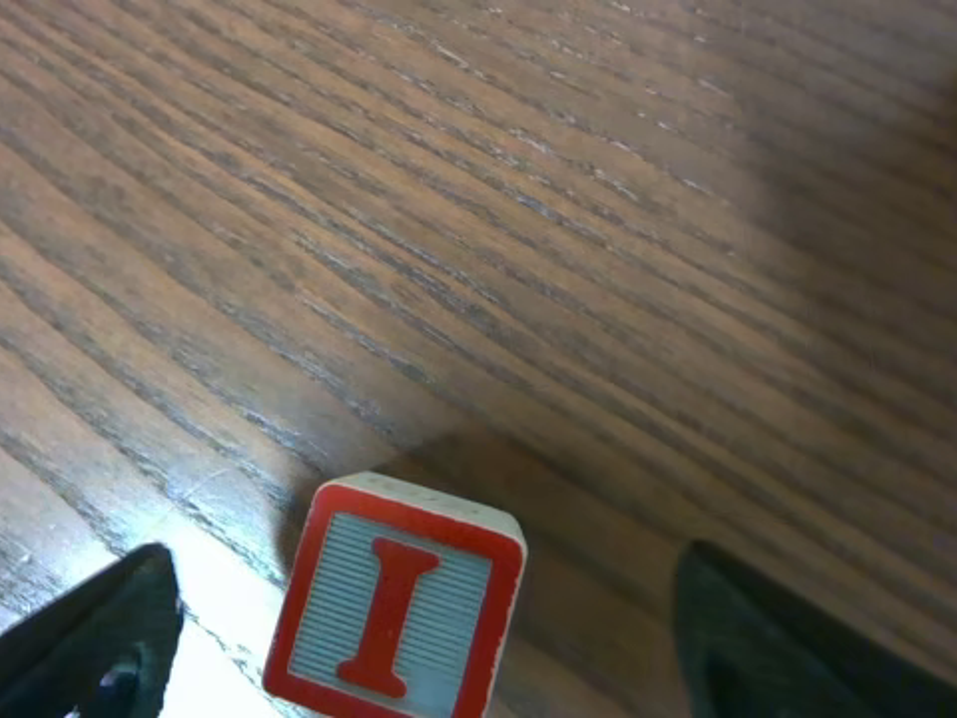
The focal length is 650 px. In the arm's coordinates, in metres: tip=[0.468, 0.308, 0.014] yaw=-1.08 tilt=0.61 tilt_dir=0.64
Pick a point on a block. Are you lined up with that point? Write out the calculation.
Block: pixel (389, 639)
Spot straight below the gripper: (415, 593)
Gap right in the picture ≈ -0.002 m
Gap up in the picture ≈ -0.004 m
Picture right, in the arm's axes = (cos(yaw), sin(yaw)) = (cos(-1.08), sin(-1.08)) = (0.471, -0.882)
Picture up, in the arm's axes = (-sin(yaw), cos(yaw)) = (0.882, 0.471)
Move = gap right * picture right + gap up * picture up = -0.002 * (0.471, -0.882) + (-0.004) * (0.882, 0.471) = (-0.004, 0.000) m
New position = tip + move = (0.468, 0.308) + (-0.004, 0.000) = (0.464, 0.308) m
Length of the move = sqrt((-0.004)^2 + 0.000^2) = 0.004 m
Lined up (within 0.02 m)? 0.004 < 0.02, so yes
